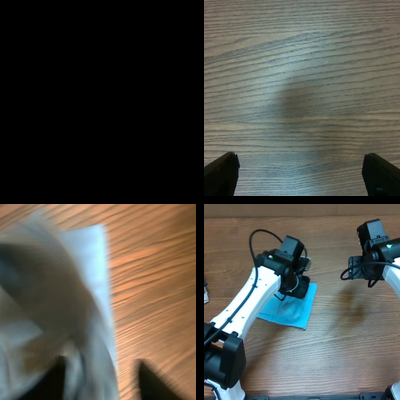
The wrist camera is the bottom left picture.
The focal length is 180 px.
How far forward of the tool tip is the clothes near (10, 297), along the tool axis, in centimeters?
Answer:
Close to 10.6 centimeters.
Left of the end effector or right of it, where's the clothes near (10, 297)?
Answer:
Pretty sure it's left.
